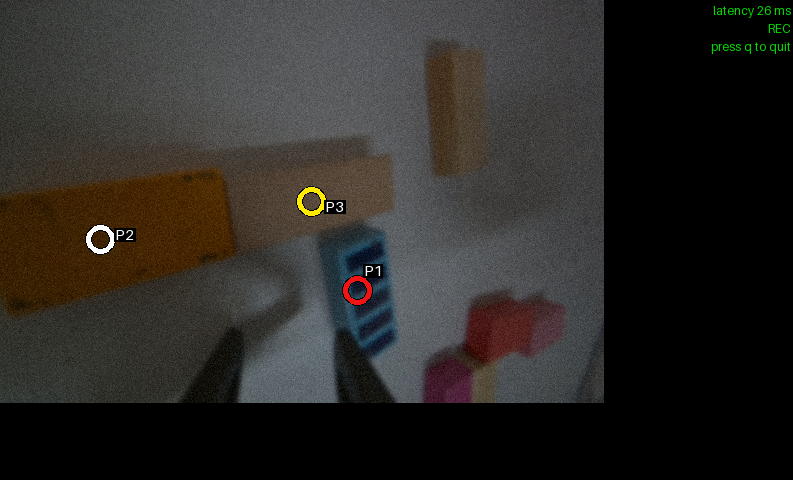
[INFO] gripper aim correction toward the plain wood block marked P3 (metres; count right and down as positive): (+0.01, -0.05)
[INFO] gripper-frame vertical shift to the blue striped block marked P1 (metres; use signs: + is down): -0.01
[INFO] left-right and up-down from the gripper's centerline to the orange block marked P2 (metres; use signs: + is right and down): (-0.05, -0.05)
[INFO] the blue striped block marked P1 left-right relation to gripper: right
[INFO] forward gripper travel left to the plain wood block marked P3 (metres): 0.02
